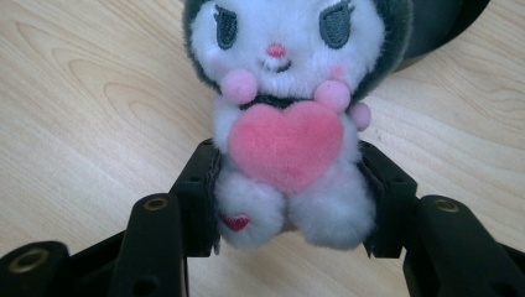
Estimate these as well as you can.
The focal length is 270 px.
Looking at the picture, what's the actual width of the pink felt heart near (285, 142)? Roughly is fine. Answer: approx. 2 centimetres
